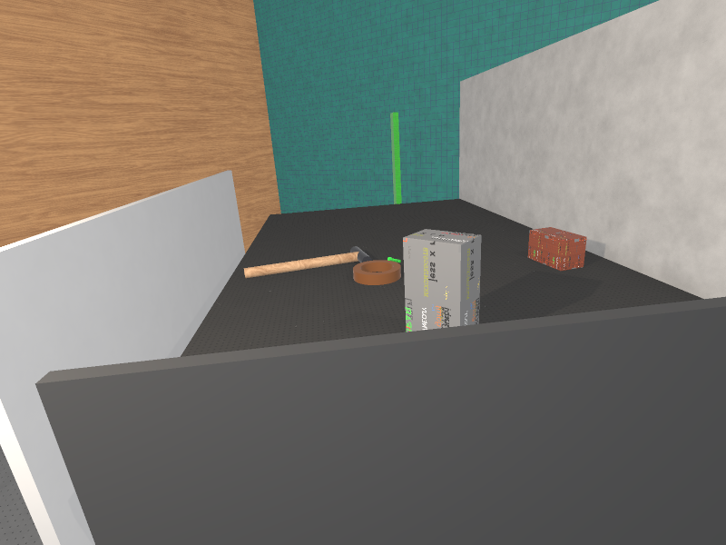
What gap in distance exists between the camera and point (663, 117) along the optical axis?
75.8 cm

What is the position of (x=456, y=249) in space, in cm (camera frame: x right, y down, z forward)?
(12.6, -3.1, 54.5)

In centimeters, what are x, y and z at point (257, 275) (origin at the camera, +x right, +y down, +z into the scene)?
(-25.8, 0.8, 98.9)

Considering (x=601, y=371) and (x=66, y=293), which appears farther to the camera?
(x=66, y=293)

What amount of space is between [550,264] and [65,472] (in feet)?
3.147

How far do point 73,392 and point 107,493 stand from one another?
0.371 feet

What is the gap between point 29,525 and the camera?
144.2 cm

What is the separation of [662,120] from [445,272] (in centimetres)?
56.6

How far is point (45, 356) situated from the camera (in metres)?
0.541

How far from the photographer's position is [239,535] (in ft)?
1.382

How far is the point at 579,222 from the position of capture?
3.413 feet

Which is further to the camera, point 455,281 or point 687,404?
point 455,281

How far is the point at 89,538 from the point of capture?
59.4cm

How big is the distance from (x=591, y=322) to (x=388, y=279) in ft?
1.732

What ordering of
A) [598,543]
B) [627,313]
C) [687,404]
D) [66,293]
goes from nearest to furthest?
[627,313] → [687,404] → [598,543] → [66,293]

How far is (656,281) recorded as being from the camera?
2.636 ft

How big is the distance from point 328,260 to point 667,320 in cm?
74.6

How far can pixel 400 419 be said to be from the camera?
1.305 ft

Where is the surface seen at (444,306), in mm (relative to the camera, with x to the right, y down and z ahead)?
(117, 49, 585)

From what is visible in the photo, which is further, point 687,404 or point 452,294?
point 452,294

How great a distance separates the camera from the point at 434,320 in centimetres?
60.4

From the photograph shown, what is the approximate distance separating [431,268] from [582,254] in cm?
50.0

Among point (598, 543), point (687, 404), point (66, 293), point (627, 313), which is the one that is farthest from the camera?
point (66, 293)
